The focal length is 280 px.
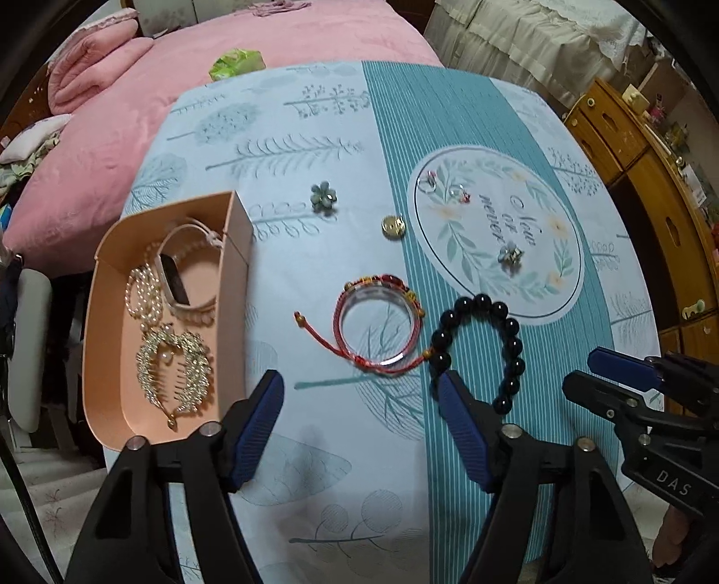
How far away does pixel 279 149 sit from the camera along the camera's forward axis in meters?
0.24

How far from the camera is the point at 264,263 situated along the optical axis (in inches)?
7.90

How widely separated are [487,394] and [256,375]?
0.543ft

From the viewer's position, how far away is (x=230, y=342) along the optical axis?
156 millimetres

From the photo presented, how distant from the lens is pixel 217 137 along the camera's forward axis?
24.4cm

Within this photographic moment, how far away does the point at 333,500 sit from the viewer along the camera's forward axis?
0.506ft

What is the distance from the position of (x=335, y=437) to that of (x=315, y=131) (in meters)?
0.28

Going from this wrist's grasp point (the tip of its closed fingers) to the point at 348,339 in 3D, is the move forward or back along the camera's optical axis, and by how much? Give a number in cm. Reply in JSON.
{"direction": "forward", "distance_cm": 5.7}

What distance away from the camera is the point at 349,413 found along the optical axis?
17.3 cm

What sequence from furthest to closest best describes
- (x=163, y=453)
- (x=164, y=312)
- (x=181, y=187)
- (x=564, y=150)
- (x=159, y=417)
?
1. (x=564, y=150)
2. (x=181, y=187)
3. (x=164, y=312)
4. (x=159, y=417)
5. (x=163, y=453)

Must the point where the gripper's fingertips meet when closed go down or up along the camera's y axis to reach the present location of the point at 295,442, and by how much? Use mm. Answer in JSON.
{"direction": "down", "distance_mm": 57}

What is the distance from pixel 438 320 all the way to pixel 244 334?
13.9 cm

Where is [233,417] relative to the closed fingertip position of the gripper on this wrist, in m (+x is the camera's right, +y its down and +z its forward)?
(-0.042, 0.004, -0.048)

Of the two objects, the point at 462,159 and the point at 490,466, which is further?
the point at 462,159

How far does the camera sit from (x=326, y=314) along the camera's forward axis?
0.629 feet

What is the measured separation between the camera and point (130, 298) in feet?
0.60

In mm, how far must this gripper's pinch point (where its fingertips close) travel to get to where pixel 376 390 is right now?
54

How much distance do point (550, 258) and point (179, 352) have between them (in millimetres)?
332

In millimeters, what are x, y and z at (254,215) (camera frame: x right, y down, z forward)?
(-87, -75, 213)

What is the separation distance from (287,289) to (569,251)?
27.7 cm

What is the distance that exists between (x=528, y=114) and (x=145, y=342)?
566 mm

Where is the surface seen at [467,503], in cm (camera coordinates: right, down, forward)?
(8.2, 14.8, 15.5)

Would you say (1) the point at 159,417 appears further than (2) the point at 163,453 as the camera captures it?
Yes

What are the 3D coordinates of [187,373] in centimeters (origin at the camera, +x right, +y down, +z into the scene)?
(-12.1, 4.9, 16.5)

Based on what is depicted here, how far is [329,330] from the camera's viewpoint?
189mm

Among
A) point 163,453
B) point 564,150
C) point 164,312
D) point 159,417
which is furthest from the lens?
point 564,150

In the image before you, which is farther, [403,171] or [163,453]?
[403,171]
